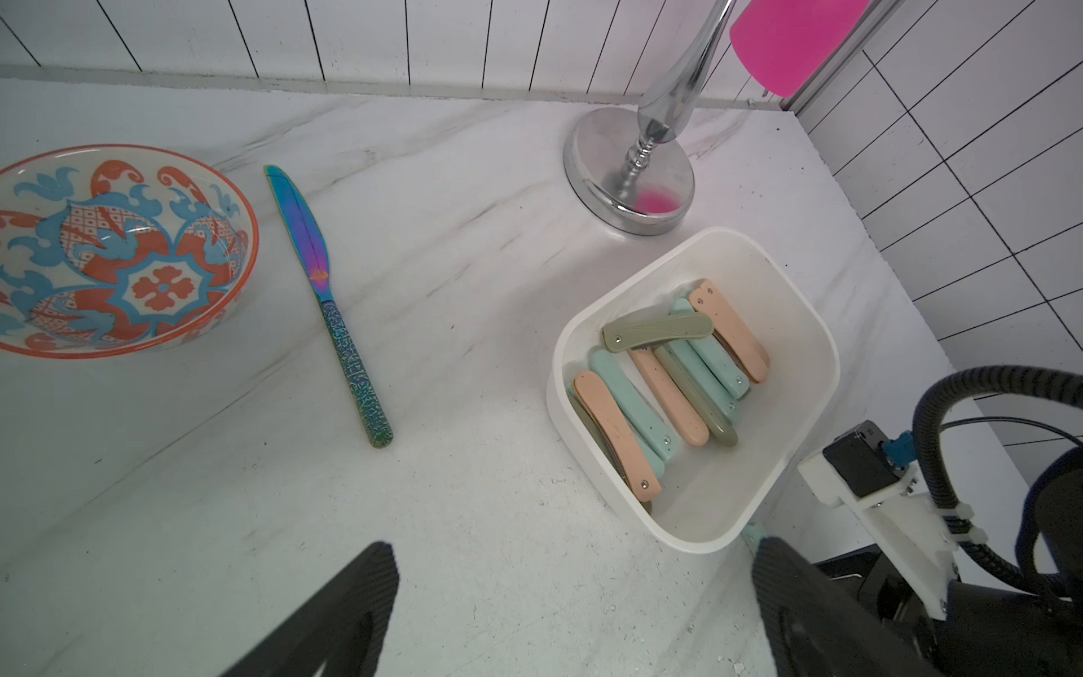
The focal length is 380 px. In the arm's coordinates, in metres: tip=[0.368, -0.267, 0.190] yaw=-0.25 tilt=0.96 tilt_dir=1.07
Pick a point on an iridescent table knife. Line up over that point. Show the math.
Iridescent table knife: at (329, 305)
Where the gripper would land: (471, 542)
Error right in the image: about -0.113 m
Error up in the image: about 0.138 m
Image right, in the arm's axes = (cos(yaw), sin(yaw)) = (cos(-0.25), sin(-0.25)) = (0.969, -0.247)
Image up, in the arm's axes = (-sin(yaw), cos(yaw)) = (0.247, 0.969)
Move = error right * image right + error up * image up = -0.113 * (0.969, -0.247) + 0.138 * (0.247, 0.969) = (-0.075, 0.162) m
New position = tip + move = (0.368, -0.267) + (-0.075, 0.162) = (0.293, -0.105) m
Distance to move = sqrt((-0.075)^2 + 0.162^2) = 0.179 m
Lined up before the move (within 0.02 m)? 0.179 >= 0.02, so no
